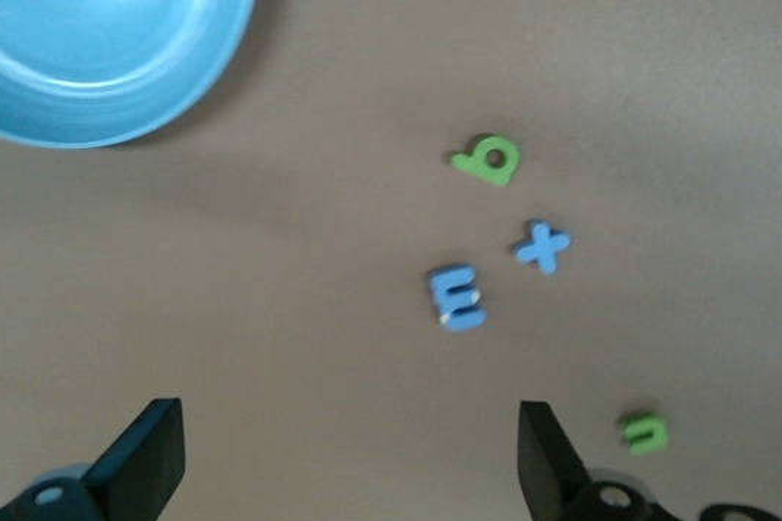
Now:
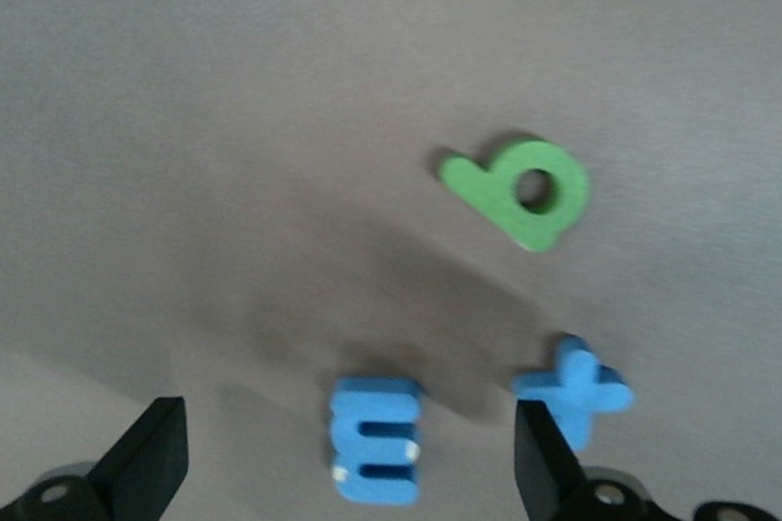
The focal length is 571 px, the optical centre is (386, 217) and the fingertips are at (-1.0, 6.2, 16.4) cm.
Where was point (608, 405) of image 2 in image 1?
[560, 246]
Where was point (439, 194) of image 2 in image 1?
[452, 172]
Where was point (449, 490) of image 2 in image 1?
[500, 312]
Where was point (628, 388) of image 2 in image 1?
[568, 235]
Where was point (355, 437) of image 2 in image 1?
[446, 298]
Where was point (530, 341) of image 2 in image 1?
[515, 228]
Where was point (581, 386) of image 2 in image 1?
[544, 241]
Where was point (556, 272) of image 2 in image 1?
[516, 192]
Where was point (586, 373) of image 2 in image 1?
[545, 234]
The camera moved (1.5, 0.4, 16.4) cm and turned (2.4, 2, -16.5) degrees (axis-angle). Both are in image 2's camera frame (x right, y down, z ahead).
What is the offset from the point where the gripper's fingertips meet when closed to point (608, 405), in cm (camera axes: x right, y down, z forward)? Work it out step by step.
Same point in image 1: (560, 246)
Lens distortion: small
Corrected for the turn = (560, 246) rotated by (-2.4, -2, 16.5) degrees = (521, 315)
Disparity in y = 315 - 405 = -90 px
Pixels from centre = 315 - 217 = 98 px
Depth = (focal length * move down - pixels from centre * move ahead) / disparity = (571 * 0.4 - 98 * 16.4) / (-90) = (228.4 - 1607.2) / (-90) = -1378.8 / (-90) = 15.3 cm
Right of the camera = (x - centre x) * depth / focal length = (608 - 386) * 15.3 / 571 = 5.9 cm
Down from the camera = (y - centre y) * depth / focal length = (405 - 217) * 15.3 / 571 = 5.0 cm
Offset = (right, down, depth) - fingertips = (5.9, 5.0, 15.3) - (-1.0, 6.2, 16.4) = (6.9, -1.2, -1.1) cm
Between the fingers? no
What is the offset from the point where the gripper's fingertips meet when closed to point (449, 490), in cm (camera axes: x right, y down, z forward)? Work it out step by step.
Same point in image 1: (500, 312)
Lens distortion: small
Corrected for the turn = (500, 312) rotated by (-2.4, -2, 16.5) degrees = (445, 362)
Disparity in y = 362 - 490 = -128 px
Pixels from centre = 362 - 217 = 145 px
Depth = (focal length * move down - pixels from centre * move ahead) / disparity = (571 * 0.4 - 145 * 16.4) / (-128) = (228.4 - 2378) / (-128) = -2149.6 / (-128) = 16.8 cm
Right of the camera = (x - centre x) * depth / focal length = (449 - 386) * 16.8 / 571 = 1.9 cm
Down from the camera = (y - centre y) * depth / focal length = (490 - 217) * 16.8 / 571 = 8.0 cm
Offset = (right, down, depth) - fingertips = (1.9, 8.0, 16.8) - (-1.0, 6.2, 16.4) = (2.9, 1.8, 0.4) cm
Between the fingers? no
